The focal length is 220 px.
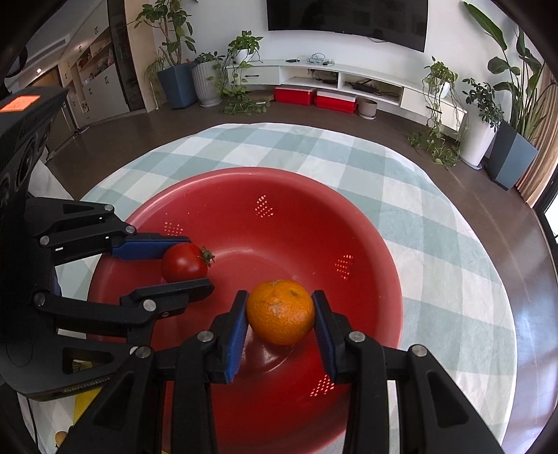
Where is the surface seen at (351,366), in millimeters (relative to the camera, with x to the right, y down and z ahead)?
(26, 45, 66)

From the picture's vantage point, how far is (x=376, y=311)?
10.0cm

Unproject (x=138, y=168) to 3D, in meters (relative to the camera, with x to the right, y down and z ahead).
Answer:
(-0.232, -0.122, 0.282)

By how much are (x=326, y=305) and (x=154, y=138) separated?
2006 mm

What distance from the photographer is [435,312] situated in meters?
0.14

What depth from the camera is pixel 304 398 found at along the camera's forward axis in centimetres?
9.1

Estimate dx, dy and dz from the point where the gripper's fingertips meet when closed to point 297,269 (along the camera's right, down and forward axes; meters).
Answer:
(0.013, -0.015, 0.040)

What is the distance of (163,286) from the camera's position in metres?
0.11

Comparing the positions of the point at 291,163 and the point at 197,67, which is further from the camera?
the point at 197,67

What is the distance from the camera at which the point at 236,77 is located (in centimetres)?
143.3

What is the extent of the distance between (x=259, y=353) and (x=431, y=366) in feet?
0.37

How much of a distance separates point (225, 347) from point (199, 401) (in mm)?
28

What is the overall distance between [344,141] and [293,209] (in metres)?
0.21

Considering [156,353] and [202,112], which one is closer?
[156,353]

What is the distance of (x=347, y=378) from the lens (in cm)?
6.4

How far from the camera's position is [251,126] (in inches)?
13.44

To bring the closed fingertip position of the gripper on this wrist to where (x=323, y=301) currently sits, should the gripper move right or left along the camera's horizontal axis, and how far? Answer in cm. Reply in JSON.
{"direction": "right", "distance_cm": 2.1}

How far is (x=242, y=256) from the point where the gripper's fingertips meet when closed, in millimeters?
66

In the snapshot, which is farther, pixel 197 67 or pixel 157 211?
pixel 197 67

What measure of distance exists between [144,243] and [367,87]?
1.91 meters

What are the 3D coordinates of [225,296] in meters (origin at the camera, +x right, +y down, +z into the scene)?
(-0.043, 0.043, 0.161)

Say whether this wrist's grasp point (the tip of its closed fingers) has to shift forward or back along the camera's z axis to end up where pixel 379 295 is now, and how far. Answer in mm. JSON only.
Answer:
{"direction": "back", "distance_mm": 26}

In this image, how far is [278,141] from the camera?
30.2 centimetres

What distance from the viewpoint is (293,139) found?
0.30 m

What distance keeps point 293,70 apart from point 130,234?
205.9 cm

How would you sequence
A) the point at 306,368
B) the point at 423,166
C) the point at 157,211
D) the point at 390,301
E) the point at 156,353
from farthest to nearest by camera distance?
the point at 423,166 > the point at 157,211 > the point at 306,368 > the point at 390,301 > the point at 156,353

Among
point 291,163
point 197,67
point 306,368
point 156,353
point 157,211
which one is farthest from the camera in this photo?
point 197,67
